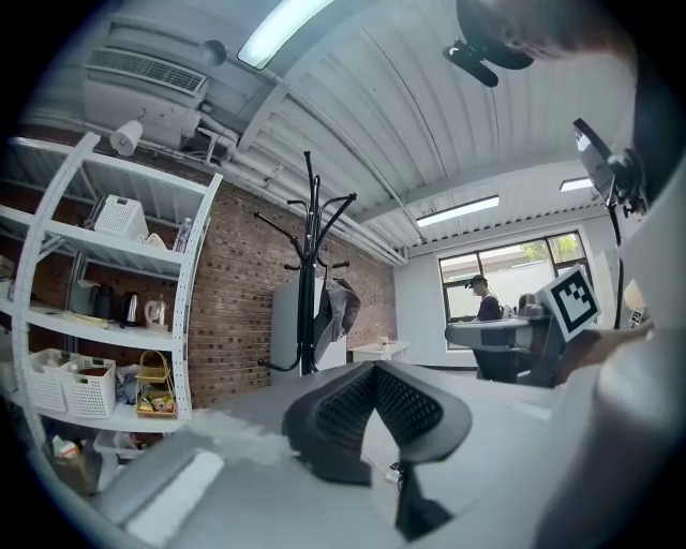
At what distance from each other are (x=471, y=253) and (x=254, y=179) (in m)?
4.194

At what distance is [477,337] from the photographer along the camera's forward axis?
0.161 meters

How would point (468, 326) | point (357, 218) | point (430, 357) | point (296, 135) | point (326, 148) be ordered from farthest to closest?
point (430, 357), point (357, 218), point (326, 148), point (296, 135), point (468, 326)

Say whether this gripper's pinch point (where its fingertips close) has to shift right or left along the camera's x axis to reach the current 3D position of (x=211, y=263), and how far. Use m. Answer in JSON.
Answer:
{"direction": "left", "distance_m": 1.215}

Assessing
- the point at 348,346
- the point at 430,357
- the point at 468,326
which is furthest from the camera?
the point at 430,357

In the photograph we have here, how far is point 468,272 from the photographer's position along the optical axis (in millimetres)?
3118

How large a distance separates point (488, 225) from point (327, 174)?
10.745ft

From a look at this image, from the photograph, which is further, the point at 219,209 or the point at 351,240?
the point at 351,240

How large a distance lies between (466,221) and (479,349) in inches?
136.75

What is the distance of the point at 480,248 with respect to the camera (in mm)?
2962

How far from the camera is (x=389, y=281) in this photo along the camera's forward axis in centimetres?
381.5

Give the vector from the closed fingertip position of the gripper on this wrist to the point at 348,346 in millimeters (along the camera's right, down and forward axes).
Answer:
(40, 1013, 2218)

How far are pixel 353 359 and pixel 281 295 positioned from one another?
4.859ft

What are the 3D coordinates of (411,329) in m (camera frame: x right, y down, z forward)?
(1.538, 1.258, 3.561)

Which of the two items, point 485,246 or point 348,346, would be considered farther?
point 485,246

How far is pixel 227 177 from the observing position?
1318 millimetres

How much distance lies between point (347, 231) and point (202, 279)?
1.968 metres

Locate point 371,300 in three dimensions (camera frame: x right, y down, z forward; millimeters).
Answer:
(488, 464, 3028)

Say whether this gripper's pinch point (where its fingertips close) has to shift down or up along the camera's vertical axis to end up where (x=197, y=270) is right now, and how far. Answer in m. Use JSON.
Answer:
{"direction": "up", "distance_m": 0.103}

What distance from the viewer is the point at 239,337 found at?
1289 mm

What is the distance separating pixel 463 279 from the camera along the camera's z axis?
3171 mm

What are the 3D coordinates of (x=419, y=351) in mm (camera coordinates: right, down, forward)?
(1697, 1720, 3340)

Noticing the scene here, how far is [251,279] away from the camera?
4.853ft

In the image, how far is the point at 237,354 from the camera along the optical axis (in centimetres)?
123.5

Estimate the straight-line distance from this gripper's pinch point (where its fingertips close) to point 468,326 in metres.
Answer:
0.163

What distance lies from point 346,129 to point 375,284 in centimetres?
264.8

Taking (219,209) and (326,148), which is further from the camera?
(326,148)
